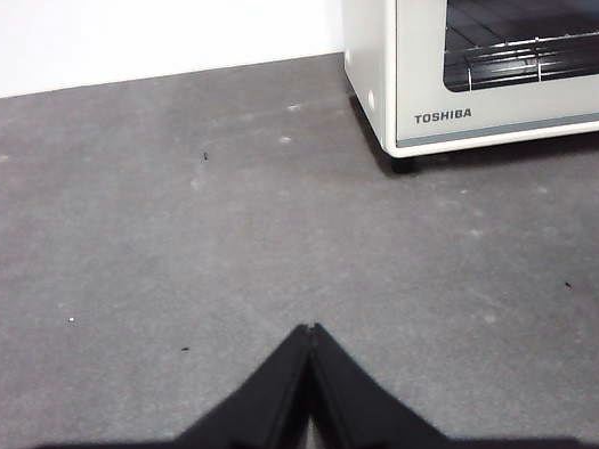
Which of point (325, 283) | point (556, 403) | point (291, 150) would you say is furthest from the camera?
point (291, 150)

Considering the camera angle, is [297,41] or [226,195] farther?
[297,41]

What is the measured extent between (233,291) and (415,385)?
12.6cm

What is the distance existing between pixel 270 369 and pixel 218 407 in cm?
1.7

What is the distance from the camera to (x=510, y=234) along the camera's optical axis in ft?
1.109

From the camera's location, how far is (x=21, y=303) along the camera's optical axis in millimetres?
329

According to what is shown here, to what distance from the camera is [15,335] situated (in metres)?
0.305

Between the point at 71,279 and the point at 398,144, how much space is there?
0.249m

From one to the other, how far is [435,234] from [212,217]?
0.164 meters

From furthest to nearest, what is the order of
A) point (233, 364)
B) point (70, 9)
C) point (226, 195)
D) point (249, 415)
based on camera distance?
point (70, 9), point (226, 195), point (233, 364), point (249, 415)

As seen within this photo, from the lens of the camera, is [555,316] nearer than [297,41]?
Yes

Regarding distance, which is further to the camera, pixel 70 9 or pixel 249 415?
pixel 70 9

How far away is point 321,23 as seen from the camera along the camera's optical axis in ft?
2.273

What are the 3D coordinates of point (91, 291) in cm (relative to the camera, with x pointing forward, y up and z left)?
(33.3, -4.3, 13.2)

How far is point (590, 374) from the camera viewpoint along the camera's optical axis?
0.791 feet

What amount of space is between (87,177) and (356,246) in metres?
0.267

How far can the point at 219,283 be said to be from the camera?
326 millimetres

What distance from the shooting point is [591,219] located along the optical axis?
343mm

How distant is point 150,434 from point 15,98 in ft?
1.957

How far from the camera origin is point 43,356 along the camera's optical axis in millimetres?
289

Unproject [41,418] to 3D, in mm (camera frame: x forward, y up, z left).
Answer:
(254, -95, 125)

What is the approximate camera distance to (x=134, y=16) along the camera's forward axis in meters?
0.663

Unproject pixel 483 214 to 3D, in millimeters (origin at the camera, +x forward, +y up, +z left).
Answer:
(360, 7, -128)
